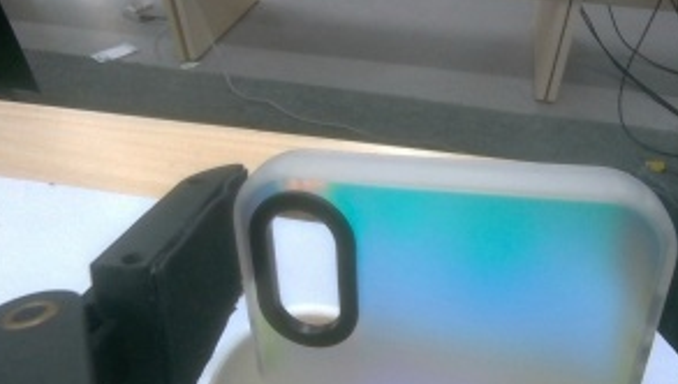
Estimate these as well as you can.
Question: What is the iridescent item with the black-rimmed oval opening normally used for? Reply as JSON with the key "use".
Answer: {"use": "protecting a phone from scratches and drops"}

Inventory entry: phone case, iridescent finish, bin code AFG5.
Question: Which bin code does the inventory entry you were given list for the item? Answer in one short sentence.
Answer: The listed bin code is AFG5.

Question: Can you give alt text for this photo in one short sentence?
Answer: A black gripper beside a translucent, blue-green phone case above a table.

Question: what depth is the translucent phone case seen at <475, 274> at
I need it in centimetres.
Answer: The translucent phone case seen at <475, 274> sits about 7.2 cm away.

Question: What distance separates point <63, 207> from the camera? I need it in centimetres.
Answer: Looks like 29.7 cm.

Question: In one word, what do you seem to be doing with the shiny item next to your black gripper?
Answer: Grasping

